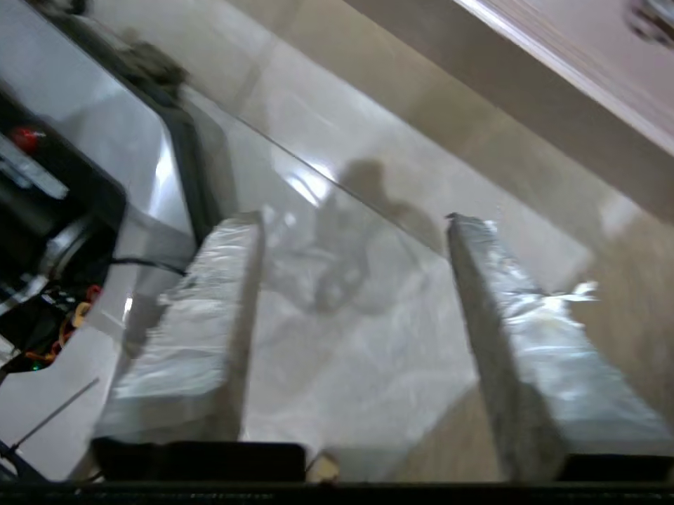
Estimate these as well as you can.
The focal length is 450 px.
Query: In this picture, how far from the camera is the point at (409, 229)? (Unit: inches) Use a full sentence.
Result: The camera is separated from the point at (409, 229) by 28.3 in.
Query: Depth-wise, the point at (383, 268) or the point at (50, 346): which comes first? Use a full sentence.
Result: For the point at (383, 268) versus the point at (50, 346), closer to the camera is the point at (50, 346).
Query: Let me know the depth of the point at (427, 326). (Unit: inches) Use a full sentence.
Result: The z-distance from the camera to the point at (427, 326) is 30.2 in.
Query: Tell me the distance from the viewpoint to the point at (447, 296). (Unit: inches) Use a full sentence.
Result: The point at (447, 296) has a depth from the camera of 29.5 in.
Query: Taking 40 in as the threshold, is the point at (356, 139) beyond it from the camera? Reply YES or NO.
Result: NO
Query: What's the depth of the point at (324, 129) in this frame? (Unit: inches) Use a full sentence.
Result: The point at (324, 129) is at a depth of 27.1 in.
